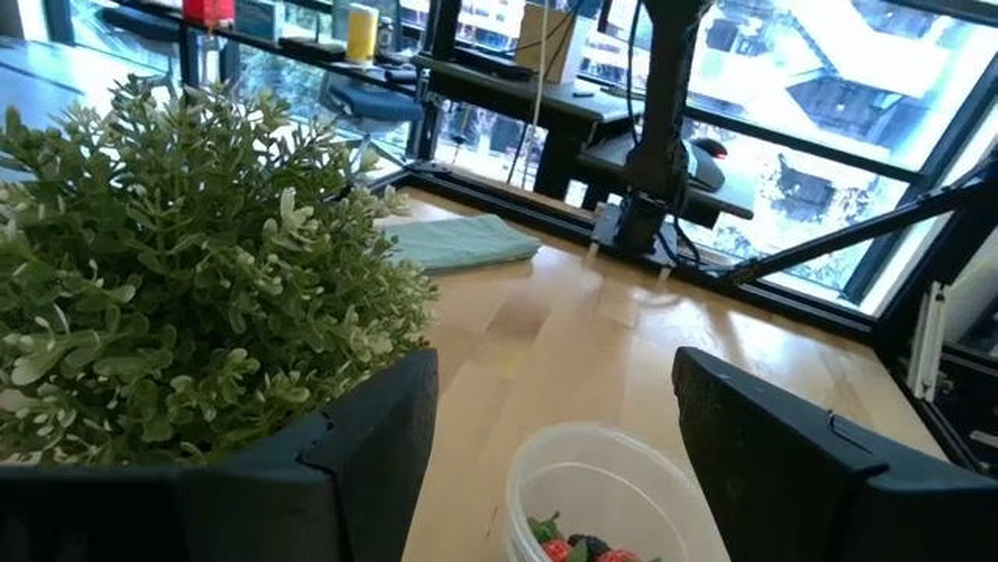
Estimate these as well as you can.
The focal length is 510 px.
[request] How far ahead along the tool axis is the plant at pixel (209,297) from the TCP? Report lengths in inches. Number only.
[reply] 2.5
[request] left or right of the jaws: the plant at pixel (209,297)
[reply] left
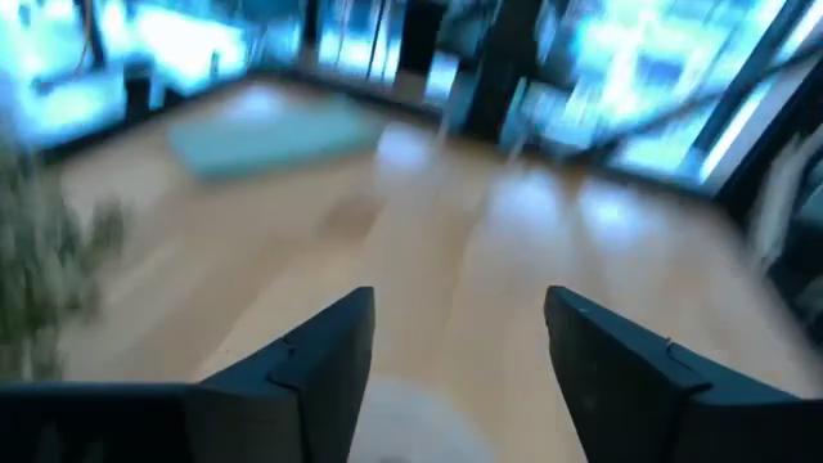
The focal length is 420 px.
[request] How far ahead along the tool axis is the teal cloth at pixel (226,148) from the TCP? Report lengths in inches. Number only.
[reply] 13.4
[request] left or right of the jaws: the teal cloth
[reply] left
